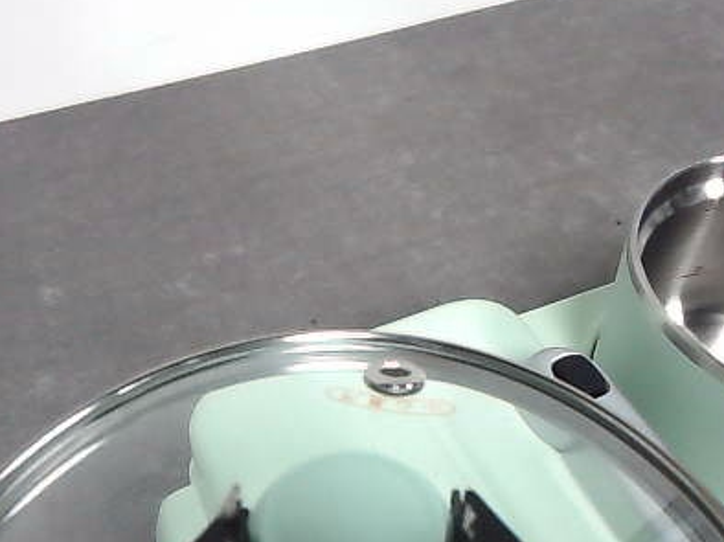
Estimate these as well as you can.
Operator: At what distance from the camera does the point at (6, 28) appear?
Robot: 60.3 cm
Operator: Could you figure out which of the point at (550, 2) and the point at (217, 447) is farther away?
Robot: the point at (550, 2)
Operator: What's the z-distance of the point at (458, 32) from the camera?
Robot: 75.5 cm
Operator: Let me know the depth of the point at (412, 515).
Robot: 11.1 cm
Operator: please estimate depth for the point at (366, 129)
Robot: 65.1 cm
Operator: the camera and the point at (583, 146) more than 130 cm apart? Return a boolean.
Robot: false
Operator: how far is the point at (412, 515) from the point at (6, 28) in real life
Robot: 59.3 cm
